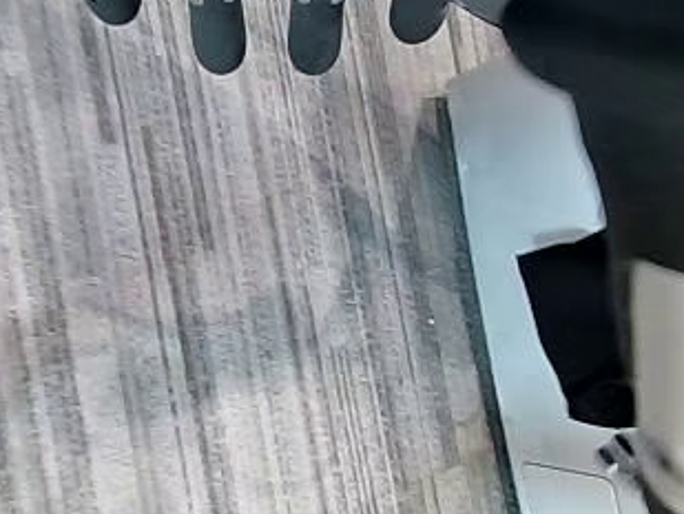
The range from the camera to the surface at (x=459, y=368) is 72.0 cm.
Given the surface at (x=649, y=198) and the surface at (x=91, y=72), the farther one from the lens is the surface at (x=91, y=72).
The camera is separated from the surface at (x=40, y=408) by 45.4 cm.
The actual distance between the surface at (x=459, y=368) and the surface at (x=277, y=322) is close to 22.8 cm.
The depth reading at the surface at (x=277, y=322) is 58.2 cm.
